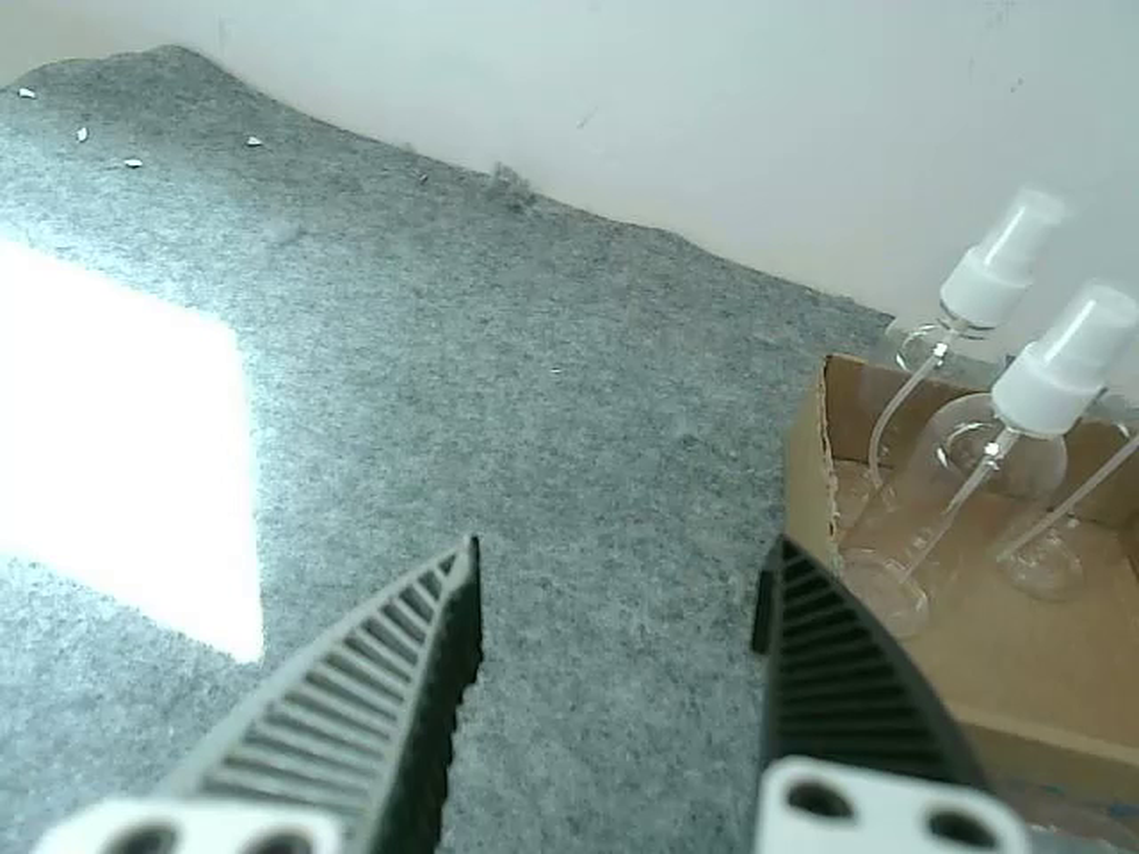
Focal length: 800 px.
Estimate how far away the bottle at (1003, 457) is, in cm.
24.5
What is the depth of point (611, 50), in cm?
43.9
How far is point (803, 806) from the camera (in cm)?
7.5
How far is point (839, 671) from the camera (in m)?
0.096
